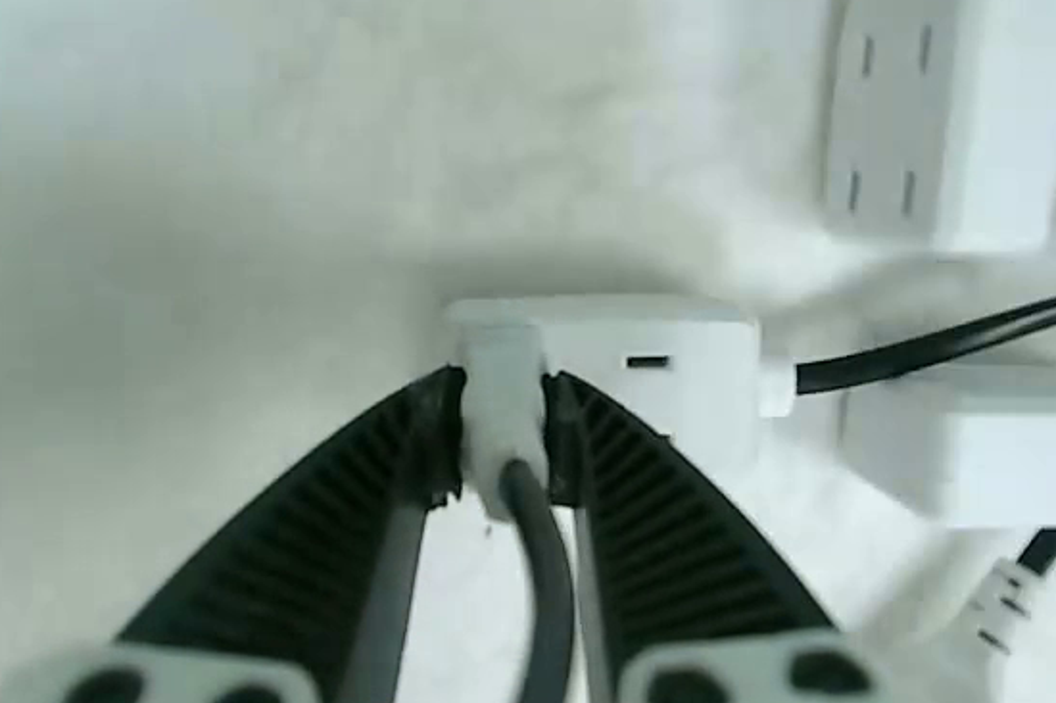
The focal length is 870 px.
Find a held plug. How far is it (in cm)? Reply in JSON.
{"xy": [496, 354], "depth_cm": 13.3}
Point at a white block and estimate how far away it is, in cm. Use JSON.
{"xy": [649, 373], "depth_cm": 15.7}
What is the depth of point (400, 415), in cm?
12.4
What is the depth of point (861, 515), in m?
0.17
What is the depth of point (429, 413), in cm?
12.3
